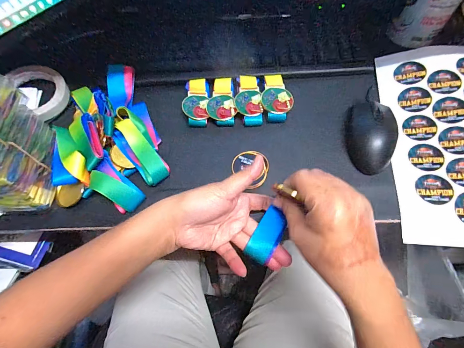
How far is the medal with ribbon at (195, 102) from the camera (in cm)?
41.7
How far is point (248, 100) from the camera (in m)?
0.406
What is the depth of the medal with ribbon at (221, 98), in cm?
41.4
